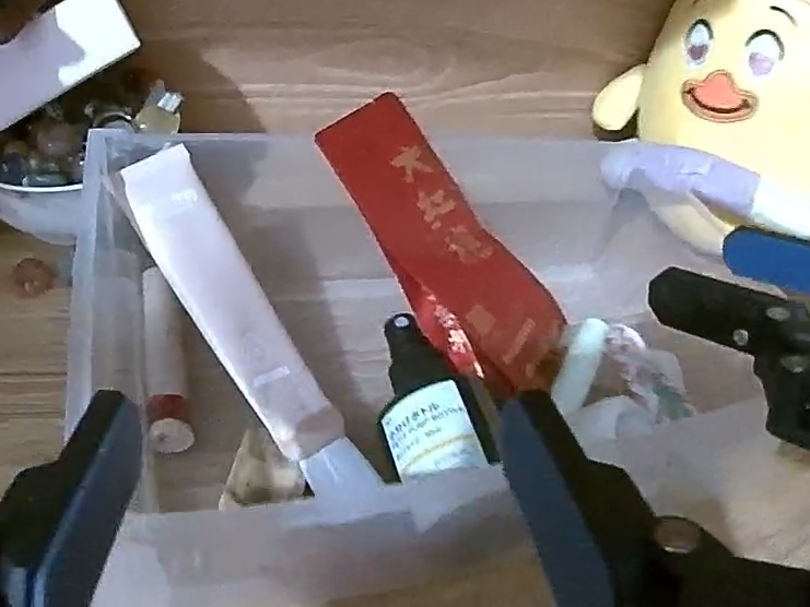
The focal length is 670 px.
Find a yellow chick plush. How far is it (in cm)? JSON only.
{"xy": [758, 74], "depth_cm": 30.3}
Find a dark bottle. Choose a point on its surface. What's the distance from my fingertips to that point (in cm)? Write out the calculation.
Where the fingertips would meet: at (321, 405), depth: about 13.1 cm
Dark bottle: at (435, 424), depth: about 20.3 cm
Ahead = object depth - fingertip depth = 20.3 - 13.1 = 7.2 cm
Right of the fingertips: about 3.6 cm
Down from the fingertips: about 2.6 cm
Straight-line distance = sqrt(ahead^2 + right^2 + down^2) = sqrt(7.2^2 + 3.6^2 + 2.6^2) = 8.5 cm
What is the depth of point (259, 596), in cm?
17.4
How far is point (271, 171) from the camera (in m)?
0.269
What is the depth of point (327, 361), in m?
0.274
